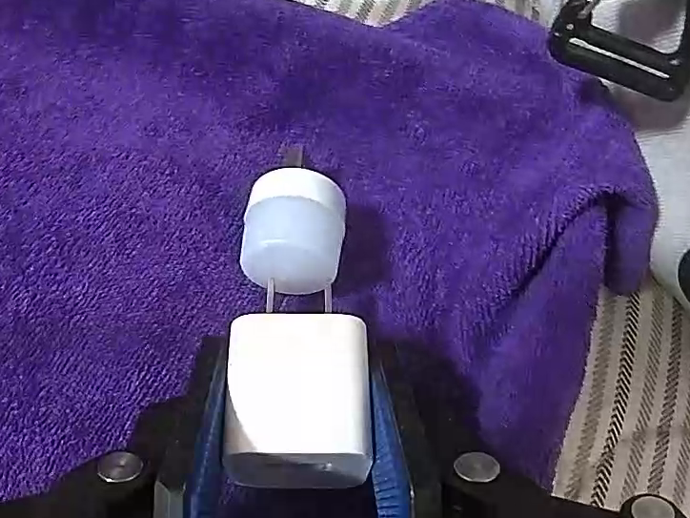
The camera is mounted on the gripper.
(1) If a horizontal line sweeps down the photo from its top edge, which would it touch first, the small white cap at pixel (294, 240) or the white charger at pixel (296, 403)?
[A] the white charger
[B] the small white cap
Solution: B
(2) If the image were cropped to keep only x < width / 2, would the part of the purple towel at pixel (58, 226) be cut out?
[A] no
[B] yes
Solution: A
